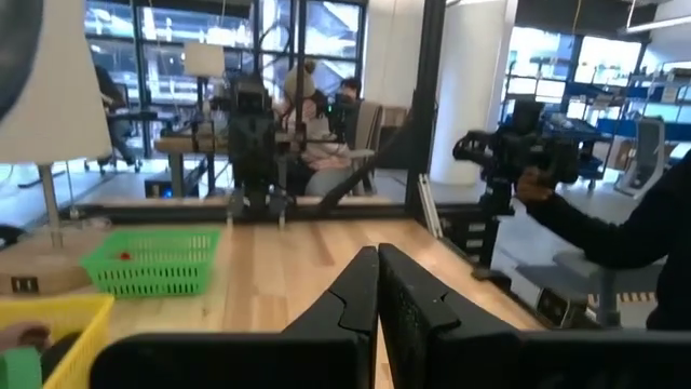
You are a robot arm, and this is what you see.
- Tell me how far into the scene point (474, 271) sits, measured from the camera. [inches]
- Roughly 22.9 in
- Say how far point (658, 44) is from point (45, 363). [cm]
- Roughly 594.6 cm
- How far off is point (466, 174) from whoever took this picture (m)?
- Roughly 4.090 m
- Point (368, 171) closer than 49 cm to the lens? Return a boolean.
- False
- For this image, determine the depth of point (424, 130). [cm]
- Roughly 77.5 cm
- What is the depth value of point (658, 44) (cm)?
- Roughly 419.8 cm
